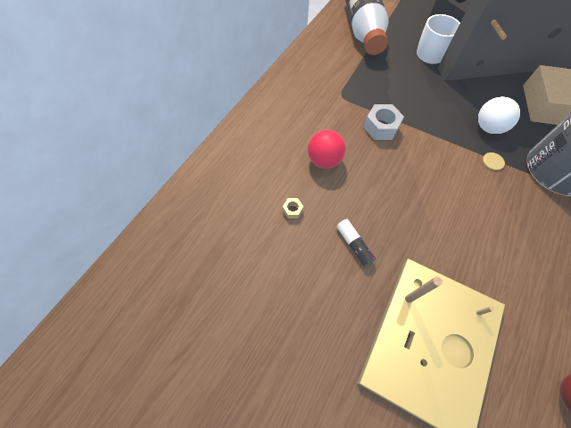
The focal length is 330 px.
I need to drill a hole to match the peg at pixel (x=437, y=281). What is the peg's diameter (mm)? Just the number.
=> 7
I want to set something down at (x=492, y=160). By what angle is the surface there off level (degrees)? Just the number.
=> 0
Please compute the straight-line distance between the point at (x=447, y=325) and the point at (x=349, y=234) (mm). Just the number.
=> 120
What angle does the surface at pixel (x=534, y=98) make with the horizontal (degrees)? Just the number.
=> 90
